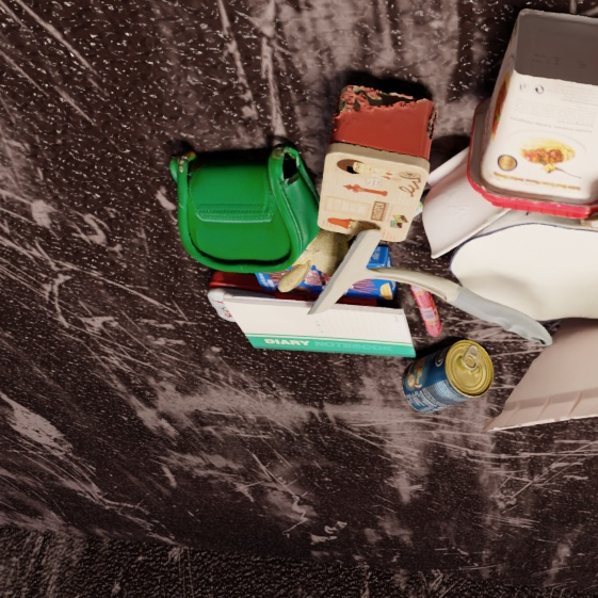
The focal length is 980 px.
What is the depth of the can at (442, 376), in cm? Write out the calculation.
Endpoints: (404, 394), (491, 359)
True size ≈ 12.4 cm
Size in the image = √((491 − 404)² + (394 − 359)²) = 94 px
Distance = focal length × true size ÷ size in the image = 980 × 12.4 ÷ 94 = 129.3 cm
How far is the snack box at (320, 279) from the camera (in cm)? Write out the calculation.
Endpoints: (262, 289), (391, 261)
True size ≈ 14.8 cm
Size in the image = √((391 − 262)² + (289 − 261)²) = 132 px
Distance = focal length × true size ÷ size in the image = 980 × 14.8 ÷ 132 = 109.9 cm
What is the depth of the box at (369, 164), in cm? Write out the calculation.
Endpoints: (381, 90), (353, 235)
True size ≈ 12.9 cm
Size in the image = √((381 − 353)² + (235 − 90)²) = 148 px
Distance = focal length × true size ÷ size in the image = 980 × 12.9 ÷ 148 = 85.4 cm
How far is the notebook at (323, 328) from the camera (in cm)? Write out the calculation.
Endpoints: (215, 307), (409, 328)
True size ≈ 23.3 cm
Size in the image = √((409 − 215)² + (328 − 307)²) = 195 px
Distance = focal length × true size ÷ size in the image = 980 × 23.3 ÷ 195 = 117.1 cm
